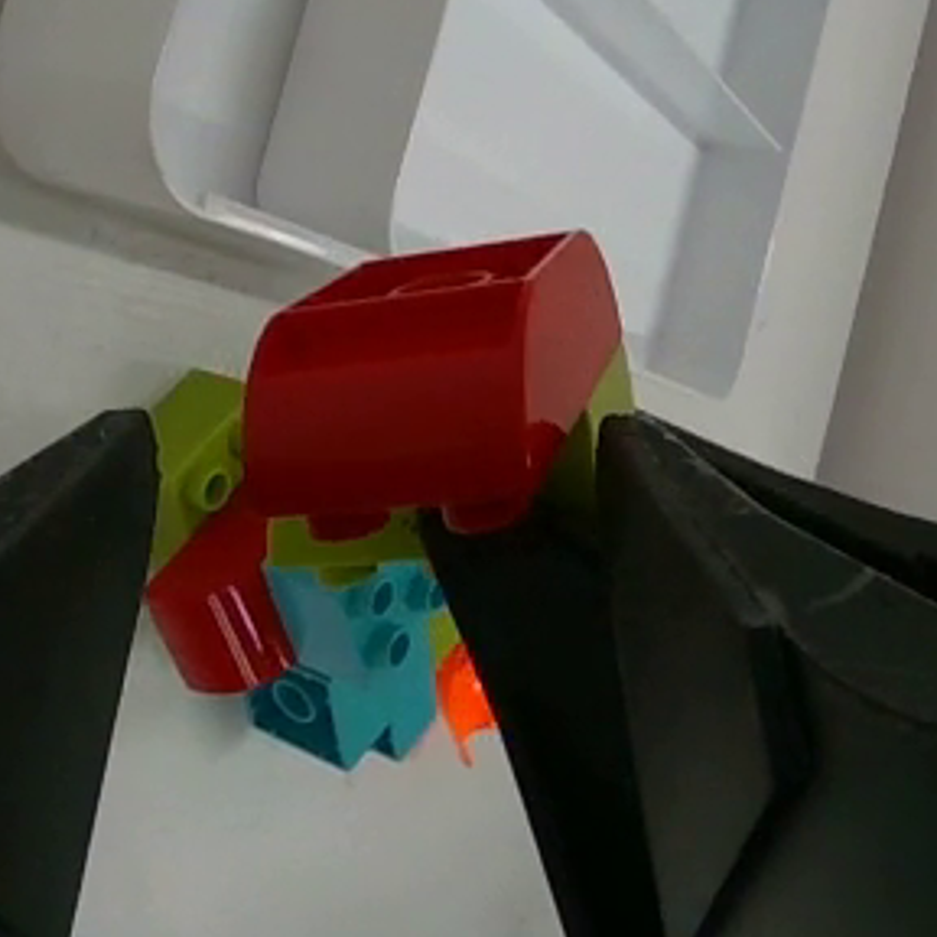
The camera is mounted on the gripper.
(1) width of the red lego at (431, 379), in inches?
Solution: 1.8 in
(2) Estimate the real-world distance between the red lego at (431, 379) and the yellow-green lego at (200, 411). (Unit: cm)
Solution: 13.6 cm
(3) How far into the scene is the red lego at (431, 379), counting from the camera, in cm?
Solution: 14.8 cm
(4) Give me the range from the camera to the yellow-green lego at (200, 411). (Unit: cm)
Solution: 27.3 cm
